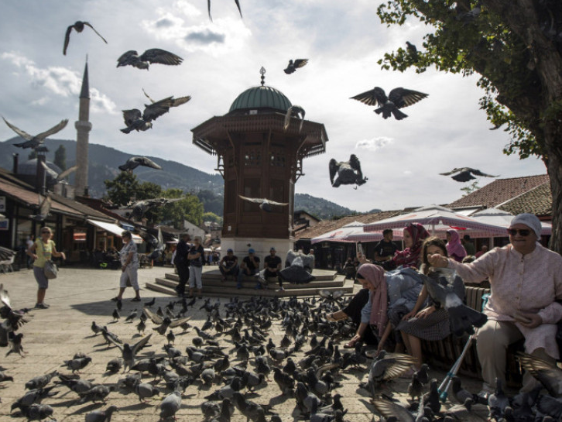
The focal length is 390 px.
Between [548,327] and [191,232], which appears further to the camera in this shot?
[191,232]

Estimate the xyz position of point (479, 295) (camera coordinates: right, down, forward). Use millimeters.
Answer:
(2392, 1024, 4778)

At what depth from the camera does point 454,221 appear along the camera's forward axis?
11.5 m

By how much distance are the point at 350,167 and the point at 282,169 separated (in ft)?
23.2

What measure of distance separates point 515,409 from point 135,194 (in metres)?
53.4

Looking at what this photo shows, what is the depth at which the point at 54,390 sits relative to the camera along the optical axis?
3863 mm

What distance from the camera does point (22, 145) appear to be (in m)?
12.7

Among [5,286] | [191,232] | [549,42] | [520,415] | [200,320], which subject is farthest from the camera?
[191,232]

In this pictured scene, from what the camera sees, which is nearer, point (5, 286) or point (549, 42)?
point (549, 42)

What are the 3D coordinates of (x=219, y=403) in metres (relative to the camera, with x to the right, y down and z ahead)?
(-0.53, 1.64, 3.26)

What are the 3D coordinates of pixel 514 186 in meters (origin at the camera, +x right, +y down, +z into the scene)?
(18.35, -1.92, 31.53)

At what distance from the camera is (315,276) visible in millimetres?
15100

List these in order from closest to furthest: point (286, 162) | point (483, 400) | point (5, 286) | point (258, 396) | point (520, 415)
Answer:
point (520, 415) < point (483, 400) < point (258, 396) < point (5, 286) < point (286, 162)

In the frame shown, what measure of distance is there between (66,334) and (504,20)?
9.06 meters

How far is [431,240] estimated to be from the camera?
13.8 feet

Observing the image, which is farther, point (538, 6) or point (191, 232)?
point (191, 232)

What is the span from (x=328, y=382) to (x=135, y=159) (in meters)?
8.87

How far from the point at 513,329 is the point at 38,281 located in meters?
9.15

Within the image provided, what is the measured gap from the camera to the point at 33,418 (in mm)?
2924

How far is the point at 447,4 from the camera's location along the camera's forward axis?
9.05 m

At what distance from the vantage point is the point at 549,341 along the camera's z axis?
3.50 m

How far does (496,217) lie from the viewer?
1291cm

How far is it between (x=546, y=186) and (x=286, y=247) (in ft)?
66.9
